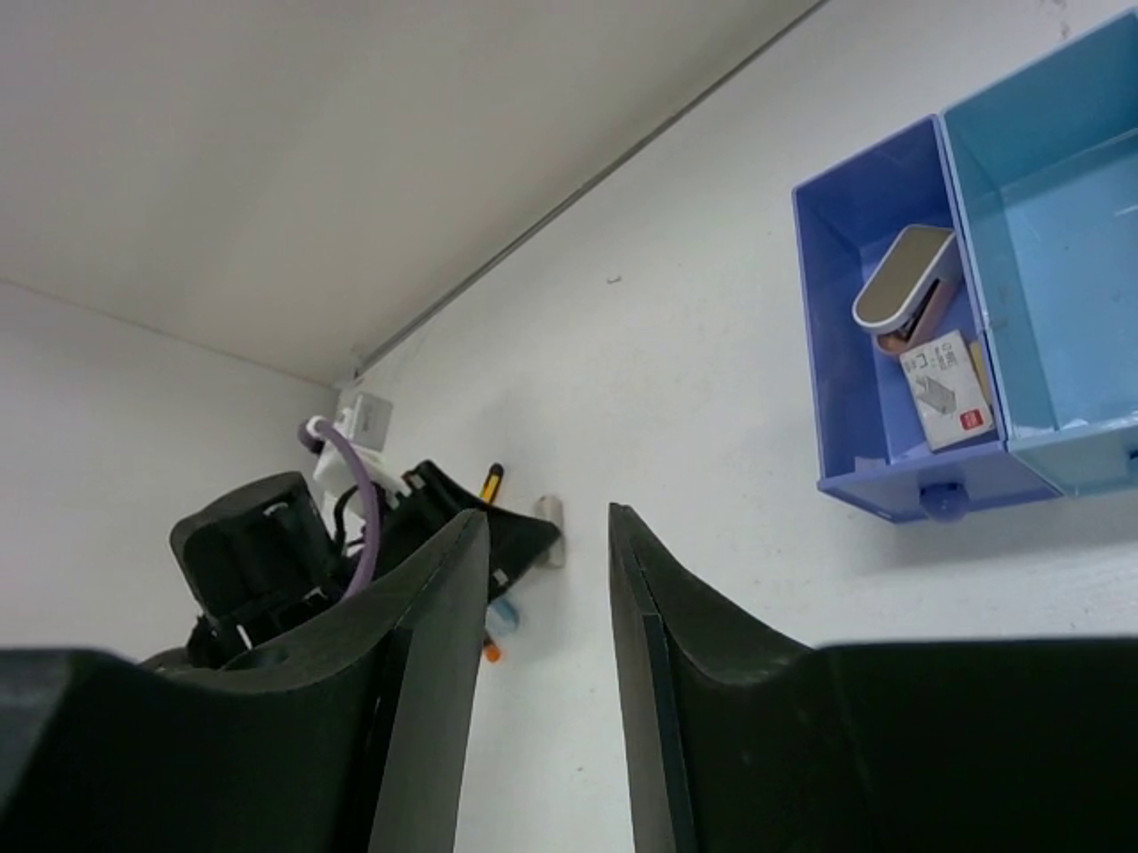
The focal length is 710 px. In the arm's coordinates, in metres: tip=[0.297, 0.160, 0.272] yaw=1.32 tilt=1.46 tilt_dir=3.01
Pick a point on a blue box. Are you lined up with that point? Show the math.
Blue box: at (1044, 143)
Spot straight below the gripper: (1000, 677)
Error right in the picture ≈ 0.099 m
Error up in the picture ≈ 0.218 m
Picture right, in the arm's axes = (cos(yaw), sin(yaw)) = (cos(1.32), sin(1.32)) = (0.248, 0.969)
Picture up, in the arm's axes = (-sin(yaw), cos(yaw)) = (-0.969, 0.248)
Move = error right * picture right + error up * picture up = 0.099 * (0.248, 0.969) + 0.218 * (-0.969, 0.248) = (-0.187, 0.150) m
New position = tip + move = (0.297, 0.160) + (-0.187, 0.150) = (0.110, 0.310) m
Length of the move = sqrt((-0.187)^2 + 0.150^2) = 0.240 m
Lined up (within 0.02 m)? 0.240 >= 0.02, so no
